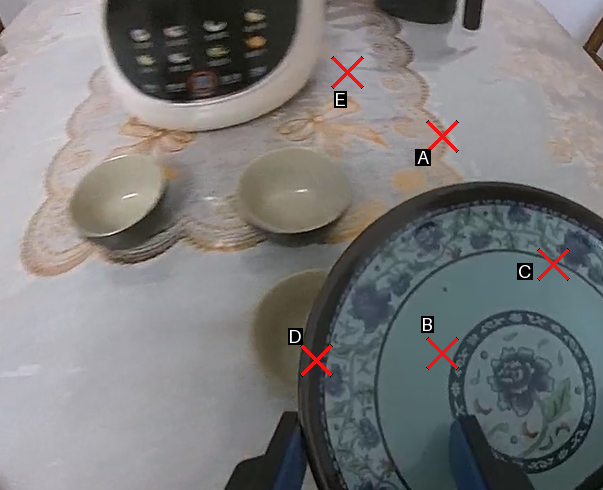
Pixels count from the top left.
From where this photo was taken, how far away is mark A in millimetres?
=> roughly 288 millimetres
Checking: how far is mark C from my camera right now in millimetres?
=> roughly 135 millimetres
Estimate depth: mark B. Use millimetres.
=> roughly 125 millimetres
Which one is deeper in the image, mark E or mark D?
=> mark E
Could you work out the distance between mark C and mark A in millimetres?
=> roughly 176 millimetres
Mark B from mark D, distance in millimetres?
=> roughly 42 millimetres
